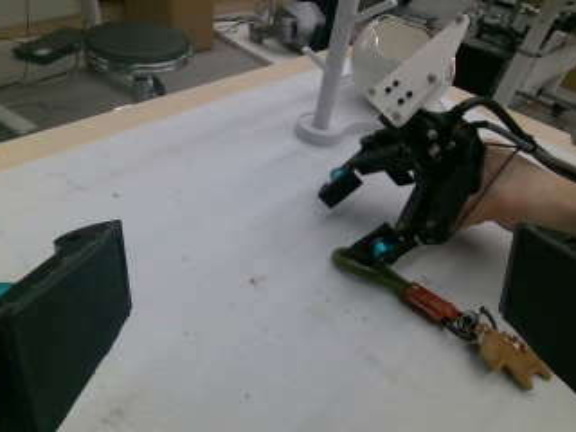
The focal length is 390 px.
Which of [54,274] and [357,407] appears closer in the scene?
[54,274]

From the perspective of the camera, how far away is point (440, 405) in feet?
0.824

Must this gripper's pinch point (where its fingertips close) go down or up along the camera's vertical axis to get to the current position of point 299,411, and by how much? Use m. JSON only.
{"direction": "down", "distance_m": 0.110}

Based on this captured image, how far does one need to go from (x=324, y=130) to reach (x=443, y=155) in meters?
0.197

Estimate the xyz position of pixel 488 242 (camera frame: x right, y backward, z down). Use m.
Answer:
(0.193, -0.382, 0.025)

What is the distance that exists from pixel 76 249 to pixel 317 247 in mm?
281

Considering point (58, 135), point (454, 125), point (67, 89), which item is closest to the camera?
point (454, 125)

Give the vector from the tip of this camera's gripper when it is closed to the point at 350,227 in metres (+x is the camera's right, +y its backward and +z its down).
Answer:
(0.051, -0.252, 0.003)

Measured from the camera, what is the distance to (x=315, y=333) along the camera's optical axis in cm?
27.7

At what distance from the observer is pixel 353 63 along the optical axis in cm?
50.4

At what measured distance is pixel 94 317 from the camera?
0.069m

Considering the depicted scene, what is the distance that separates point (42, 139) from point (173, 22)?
2024 mm

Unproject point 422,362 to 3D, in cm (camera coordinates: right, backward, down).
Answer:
(9.2, -27.2, 10.2)

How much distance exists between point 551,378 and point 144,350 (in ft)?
0.922

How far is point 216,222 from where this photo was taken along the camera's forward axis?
1.132 feet

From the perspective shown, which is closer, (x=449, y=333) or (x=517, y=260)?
(x=517, y=260)

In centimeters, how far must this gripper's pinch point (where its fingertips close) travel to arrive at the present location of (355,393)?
17.5

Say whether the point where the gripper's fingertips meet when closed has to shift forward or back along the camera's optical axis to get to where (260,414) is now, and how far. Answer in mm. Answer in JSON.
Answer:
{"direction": "forward", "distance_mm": 116}

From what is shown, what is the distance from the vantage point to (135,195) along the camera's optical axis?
35.6 centimetres

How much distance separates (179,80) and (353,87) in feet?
5.426

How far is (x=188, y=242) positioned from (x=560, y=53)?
263.4cm

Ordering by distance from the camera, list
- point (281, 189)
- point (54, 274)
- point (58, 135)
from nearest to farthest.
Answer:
point (54, 274)
point (281, 189)
point (58, 135)

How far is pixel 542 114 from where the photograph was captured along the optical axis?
2423mm

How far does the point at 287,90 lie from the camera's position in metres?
0.570

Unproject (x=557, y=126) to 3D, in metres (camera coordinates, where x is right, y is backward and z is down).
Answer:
(1.558, -2.300, -0.517)

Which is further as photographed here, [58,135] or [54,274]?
[58,135]

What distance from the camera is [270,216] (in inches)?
14.21
